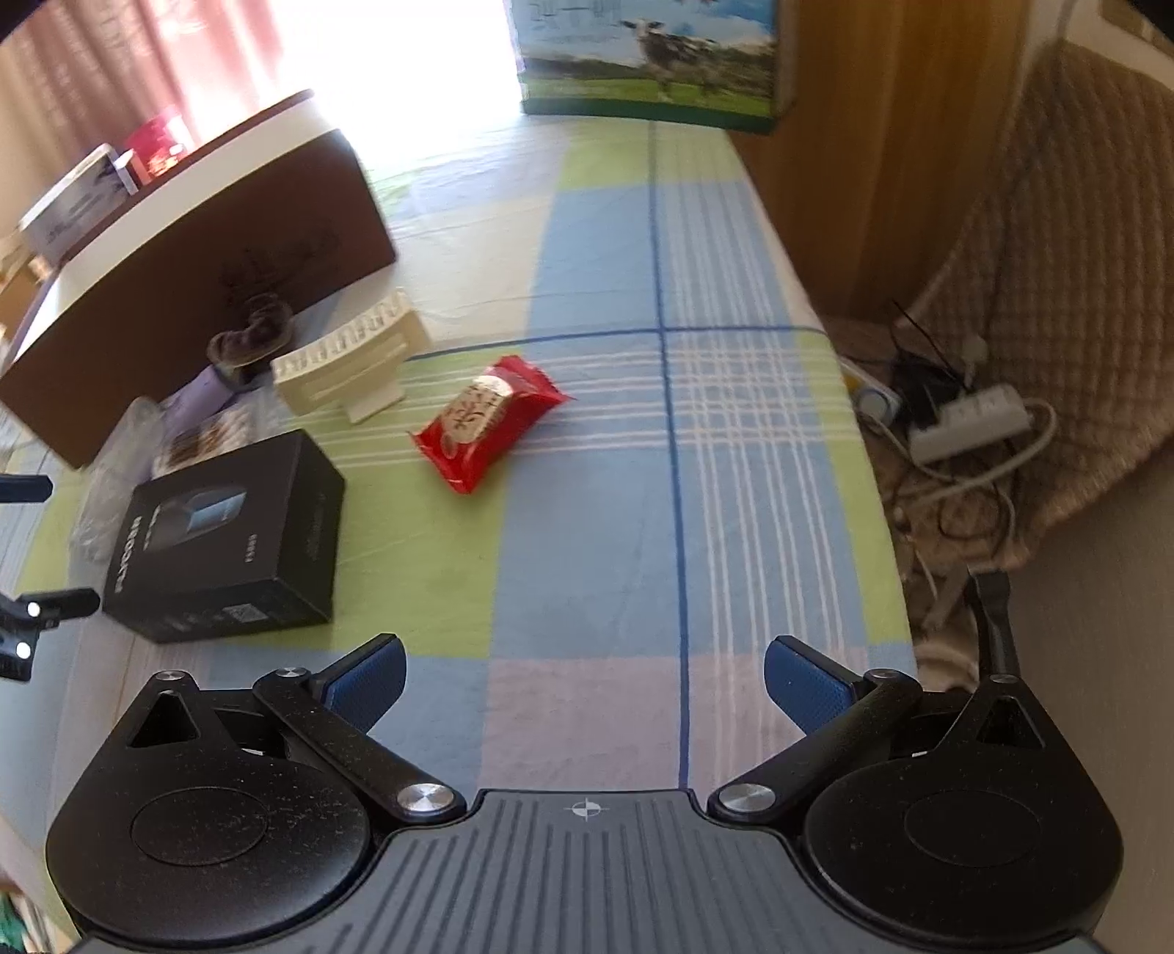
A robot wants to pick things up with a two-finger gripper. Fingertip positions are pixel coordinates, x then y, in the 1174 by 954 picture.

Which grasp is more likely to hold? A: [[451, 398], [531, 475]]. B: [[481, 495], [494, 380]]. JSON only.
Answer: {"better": "A", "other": "slips"}

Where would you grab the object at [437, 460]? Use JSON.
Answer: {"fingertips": [[448, 506], [532, 360]]}

